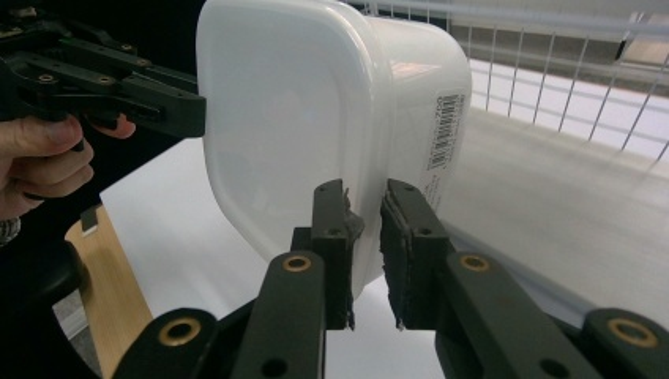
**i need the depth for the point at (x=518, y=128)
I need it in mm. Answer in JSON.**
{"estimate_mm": 346}

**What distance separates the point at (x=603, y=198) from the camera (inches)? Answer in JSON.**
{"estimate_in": 10.7}

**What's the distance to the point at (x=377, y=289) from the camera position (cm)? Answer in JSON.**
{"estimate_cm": 28.3}

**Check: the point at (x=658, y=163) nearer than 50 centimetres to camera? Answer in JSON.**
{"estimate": true}

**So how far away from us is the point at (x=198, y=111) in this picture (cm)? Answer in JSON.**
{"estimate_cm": 18.1}

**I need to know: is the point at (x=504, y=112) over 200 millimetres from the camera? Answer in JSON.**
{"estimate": true}

